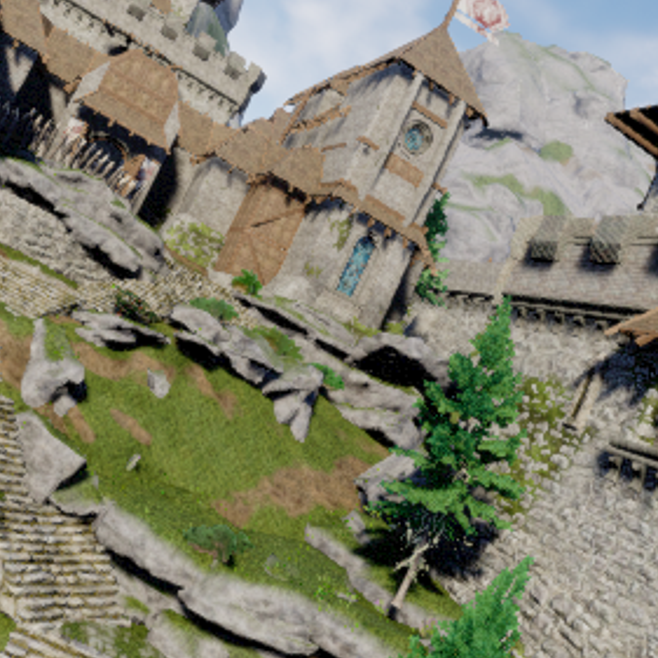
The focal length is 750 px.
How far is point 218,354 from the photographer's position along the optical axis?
32756 millimetres

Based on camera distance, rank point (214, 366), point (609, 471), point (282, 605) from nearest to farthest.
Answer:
point (282, 605)
point (609, 471)
point (214, 366)

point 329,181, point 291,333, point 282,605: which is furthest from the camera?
point 329,181

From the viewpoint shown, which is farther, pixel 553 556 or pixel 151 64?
pixel 151 64

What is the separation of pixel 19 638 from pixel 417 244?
32.2 m

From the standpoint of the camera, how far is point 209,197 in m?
45.6

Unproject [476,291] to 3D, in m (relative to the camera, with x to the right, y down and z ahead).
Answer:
(10.33, -2.94, 56.25)

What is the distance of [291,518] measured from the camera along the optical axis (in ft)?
96.7

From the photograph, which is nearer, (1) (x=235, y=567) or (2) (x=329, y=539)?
(1) (x=235, y=567)

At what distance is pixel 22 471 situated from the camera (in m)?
22.8

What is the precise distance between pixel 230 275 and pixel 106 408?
17.7 m

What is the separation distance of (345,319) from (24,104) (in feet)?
76.0

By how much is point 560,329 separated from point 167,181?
27.7 m

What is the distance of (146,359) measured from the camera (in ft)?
98.7

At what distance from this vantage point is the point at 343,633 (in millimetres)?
21563

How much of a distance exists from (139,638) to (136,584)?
173 centimetres

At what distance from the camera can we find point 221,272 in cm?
4336

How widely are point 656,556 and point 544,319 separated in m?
10.0

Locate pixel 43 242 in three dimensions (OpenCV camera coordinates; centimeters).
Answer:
(-1342, -407, 3334)

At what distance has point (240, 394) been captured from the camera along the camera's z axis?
32.9 metres

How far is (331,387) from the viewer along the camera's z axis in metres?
38.5

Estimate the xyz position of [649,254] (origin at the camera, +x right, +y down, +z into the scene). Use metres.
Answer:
(10.75, -2.70, 27.19)

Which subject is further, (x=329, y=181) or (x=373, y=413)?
(x=329, y=181)
